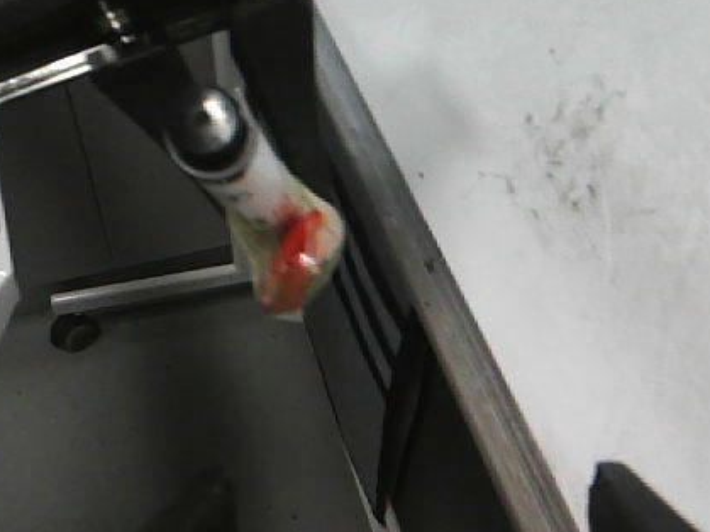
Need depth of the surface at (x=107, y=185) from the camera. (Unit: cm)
Approx. 112.9 cm.
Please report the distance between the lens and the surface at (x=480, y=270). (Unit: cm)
Approx. 31.1 cm.
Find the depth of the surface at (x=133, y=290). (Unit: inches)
Approx. 51.1 in.
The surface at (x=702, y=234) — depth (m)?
Approx. 0.254 m.
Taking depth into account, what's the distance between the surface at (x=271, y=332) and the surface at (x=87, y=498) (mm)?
Approx. 360 mm.
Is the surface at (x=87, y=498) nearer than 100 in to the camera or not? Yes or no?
Yes.
